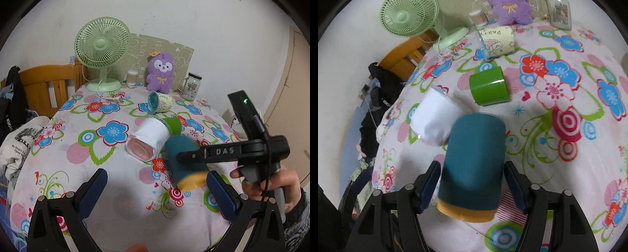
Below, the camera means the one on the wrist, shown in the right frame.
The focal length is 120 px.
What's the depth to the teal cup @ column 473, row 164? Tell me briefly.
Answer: From the viewpoint of this photo, the teal cup @ column 473, row 164 is 96 mm away.
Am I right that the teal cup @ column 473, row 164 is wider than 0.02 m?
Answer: Yes
